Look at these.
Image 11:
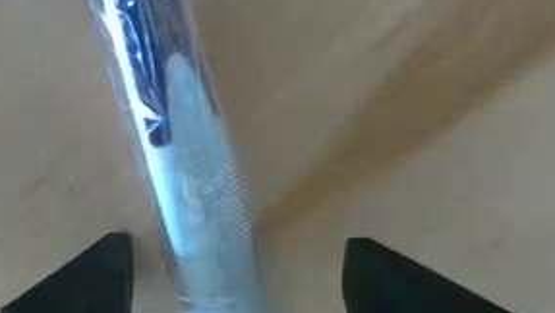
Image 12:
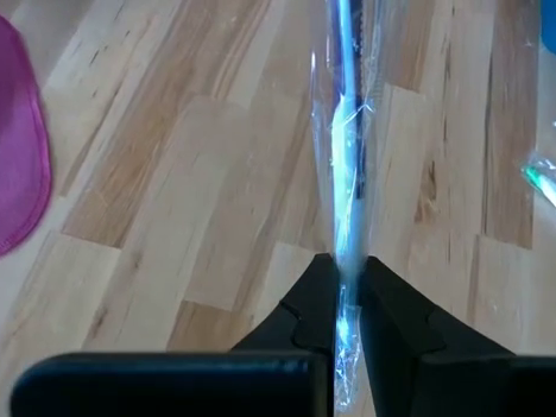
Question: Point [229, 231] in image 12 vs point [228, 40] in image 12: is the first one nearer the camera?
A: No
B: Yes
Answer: B: Yes

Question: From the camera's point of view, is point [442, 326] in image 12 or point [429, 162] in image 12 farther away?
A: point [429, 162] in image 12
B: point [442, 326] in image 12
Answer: A: point [429, 162] in image 12

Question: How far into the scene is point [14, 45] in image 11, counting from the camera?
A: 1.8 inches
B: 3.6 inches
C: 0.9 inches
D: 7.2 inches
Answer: B: 3.6 inches

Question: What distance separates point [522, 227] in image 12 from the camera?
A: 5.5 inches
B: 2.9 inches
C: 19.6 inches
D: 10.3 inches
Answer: D: 10.3 inches

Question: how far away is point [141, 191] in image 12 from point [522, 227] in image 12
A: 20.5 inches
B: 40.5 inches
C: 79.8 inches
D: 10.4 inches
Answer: D: 10.4 inches

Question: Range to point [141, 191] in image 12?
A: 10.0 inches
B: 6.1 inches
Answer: A: 10.0 inches

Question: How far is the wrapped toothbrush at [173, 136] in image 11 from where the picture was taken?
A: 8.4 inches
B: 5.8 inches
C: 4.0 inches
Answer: C: 4.0 inches

